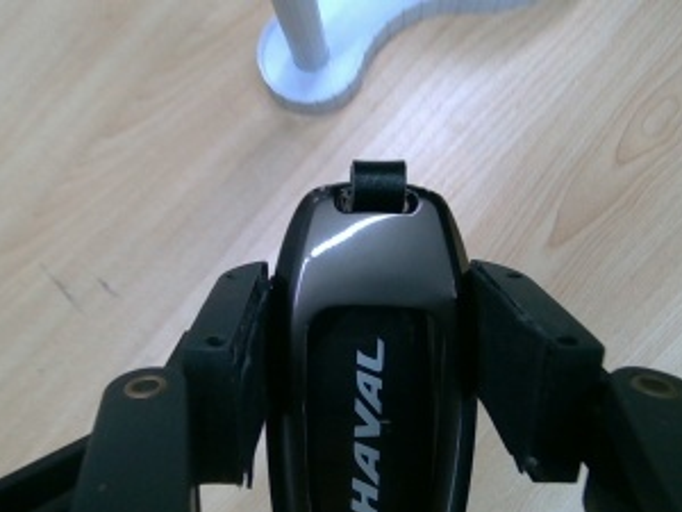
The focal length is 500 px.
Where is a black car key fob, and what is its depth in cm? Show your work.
Pixel: (373, 413)
Opposite edges: (273, 352), (467, 352)
Size in the image = 467 − 273 = 194 px
Physical size ≈ 3.7 cm
Distance from the camera = focal length × physical size / size in the image = 500 × 3.7 / 194 = 9.5 cm
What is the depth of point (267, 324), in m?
0.10
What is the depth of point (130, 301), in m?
0.28
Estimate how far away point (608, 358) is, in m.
0.25
